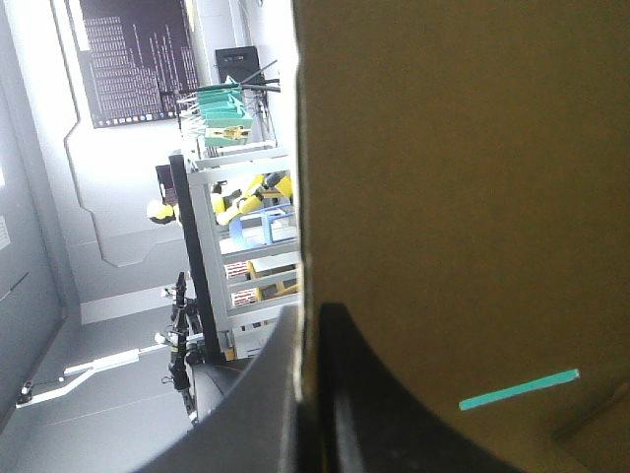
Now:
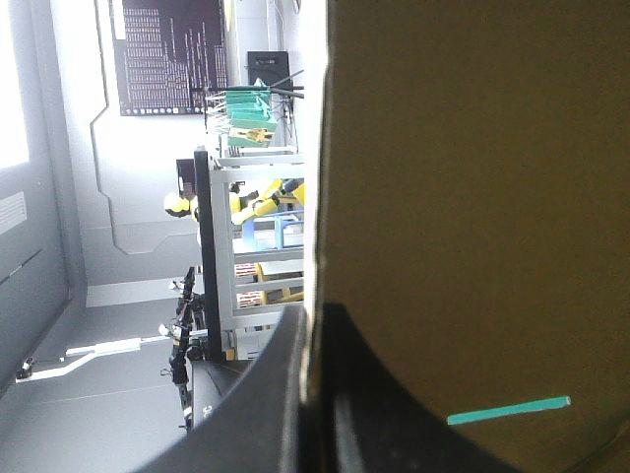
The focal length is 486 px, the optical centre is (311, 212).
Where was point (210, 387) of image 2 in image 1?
[212, 390]
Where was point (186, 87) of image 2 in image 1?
[156, 92]
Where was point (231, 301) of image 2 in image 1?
[225, 301]
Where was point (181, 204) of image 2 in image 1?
[165, 211]
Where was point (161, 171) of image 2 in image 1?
[141, 180]
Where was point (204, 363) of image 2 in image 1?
[204, 366]
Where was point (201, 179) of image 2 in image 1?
[179, 183]
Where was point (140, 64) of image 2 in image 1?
[107, 74]
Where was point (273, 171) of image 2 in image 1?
[253, 168]
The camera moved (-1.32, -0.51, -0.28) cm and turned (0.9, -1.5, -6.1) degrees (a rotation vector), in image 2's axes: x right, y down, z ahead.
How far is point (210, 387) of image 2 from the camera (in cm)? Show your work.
In image 1: (212, 390)
Lens distortion: small
Corrected for the turn = (212, 390) rotated by (-0.9, 1.5, 6.1) degrees = (206, 387)
Shift in x = 206 - 210 = -4 px, too small to triangulate
Depth by eye ~ 190.3 cm
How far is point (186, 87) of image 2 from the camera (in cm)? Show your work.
In image 1: (156, 92)
Lens distortion: small
Corrected for the turn = (156, 92) rotated by (-0.9, 1.5, 6.1) degrees = (183, 86)
Shift in x = 183 - 186 = -3 px, too small to triangulate
Depth by eye ~ 559.8 cm
